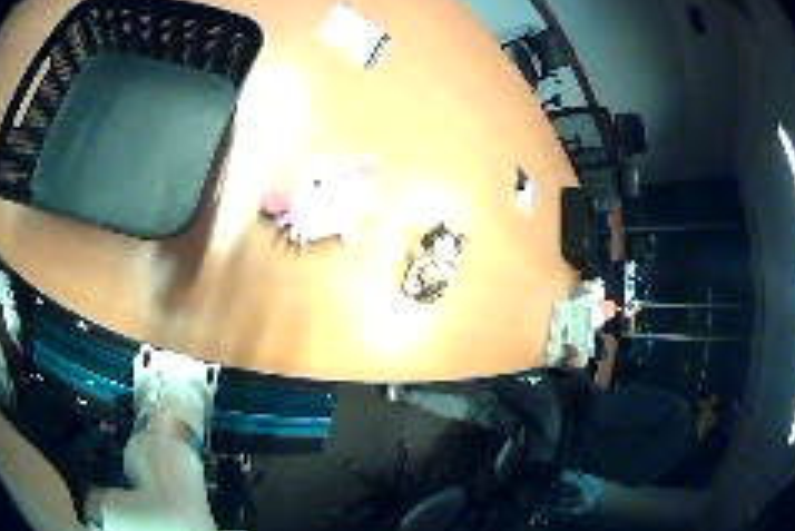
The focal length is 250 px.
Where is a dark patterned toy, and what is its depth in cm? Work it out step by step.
Pixel: (432, 262)
Endpoints: (415, 300), (450, 231)
Apparent size = √((450 - 415)² + (300 - 231)²) = 77 px
Actual size ≈ 16.3 cm
Distance = focal length × actual size / apparent size = 250 × 16.3 / 77 = 52.9 cm
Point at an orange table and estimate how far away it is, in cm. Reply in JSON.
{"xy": [332, 315], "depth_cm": 42.3}
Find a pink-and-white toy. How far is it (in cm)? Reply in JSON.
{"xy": [315, 202], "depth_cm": 32.4}
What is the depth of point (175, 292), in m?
0.27
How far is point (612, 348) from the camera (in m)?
2.38
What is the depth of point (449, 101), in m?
0.63
